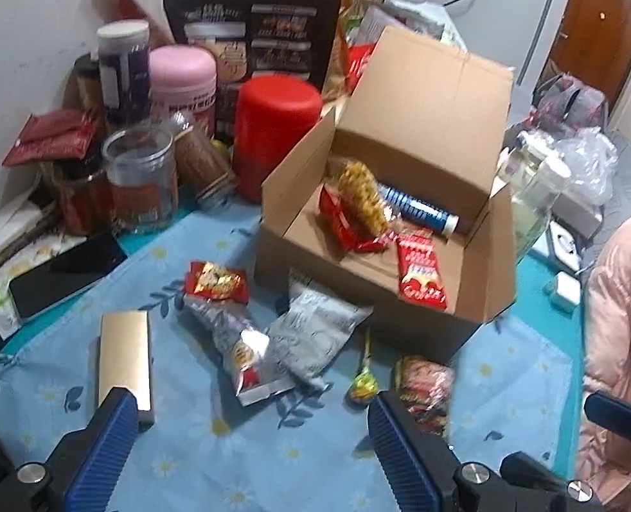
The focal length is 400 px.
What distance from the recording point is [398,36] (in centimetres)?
57.5

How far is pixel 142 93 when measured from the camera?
0.392 metres

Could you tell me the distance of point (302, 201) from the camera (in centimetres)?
51.1

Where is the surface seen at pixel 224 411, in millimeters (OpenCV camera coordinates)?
(-78, 138, 324)

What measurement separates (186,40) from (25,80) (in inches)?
8.96

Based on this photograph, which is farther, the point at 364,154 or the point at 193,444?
the point at 364,154

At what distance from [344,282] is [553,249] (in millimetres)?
410

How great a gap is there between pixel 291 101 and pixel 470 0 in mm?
872

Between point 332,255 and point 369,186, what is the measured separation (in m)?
0.094

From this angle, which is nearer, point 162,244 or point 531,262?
point 162,244

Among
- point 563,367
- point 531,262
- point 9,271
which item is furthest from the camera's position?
point 531,262

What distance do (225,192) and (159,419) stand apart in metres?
0.292

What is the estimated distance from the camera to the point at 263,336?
337 millimetres

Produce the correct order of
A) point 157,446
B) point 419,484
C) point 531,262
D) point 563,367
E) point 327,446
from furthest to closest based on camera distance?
point 531,262, point 563,367, point 327,446, point 157,446, point 419,484

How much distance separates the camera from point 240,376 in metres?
0.308

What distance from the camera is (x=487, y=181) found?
0.504m

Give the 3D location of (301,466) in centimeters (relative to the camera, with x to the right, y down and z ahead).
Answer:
(-0.7, 18.0, 30.6)

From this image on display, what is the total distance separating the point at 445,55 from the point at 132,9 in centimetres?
47.6

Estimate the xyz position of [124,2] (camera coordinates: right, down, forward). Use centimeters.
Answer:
(-23.3, -34.7, 40.1)

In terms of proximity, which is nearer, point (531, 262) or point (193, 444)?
point (193, 444)

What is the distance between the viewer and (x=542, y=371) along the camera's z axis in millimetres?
431

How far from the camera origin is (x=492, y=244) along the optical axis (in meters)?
0.425

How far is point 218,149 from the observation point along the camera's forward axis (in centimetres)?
51.4
